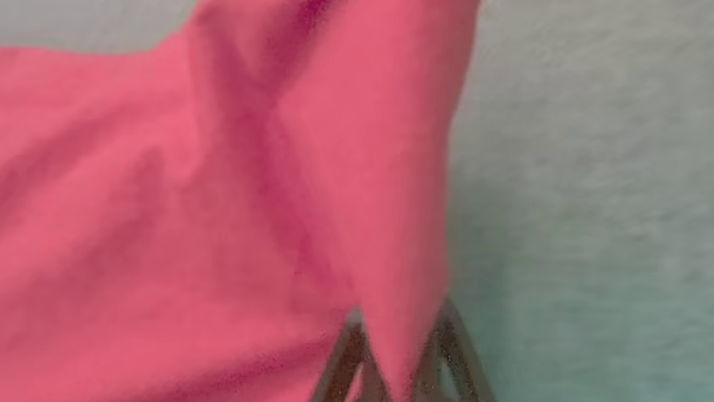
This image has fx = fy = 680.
How far from the spot at pixel 192,163 is the spot at pixel 194,170 in cm? Reply in plain English.

It comes to 0.2cm.

Which is the far one, the spot at pixel 194,170 or the spot at pixel 60,101? Reply in plain English.

It would be the spot at pixel 60,101.

Which of the spot at pixel 78,84 and the spot at pixel 267,166 is the camera farther from? Reply in plain English.

It would be the spot at pixel 78,84.

how far away is the spot at pixel 192,163 from the camera in this shot
Measure in cm. Reply in plain English.

Estimated at 12.6cm.

The spot at pixel 82,209 — depth in cm? Reply in plain English.

Around 13.5cm.

camera to the spot at pixel 491,237 distance pls
Measure in cm. Reply in plain English.

Looks like 12.6cm.

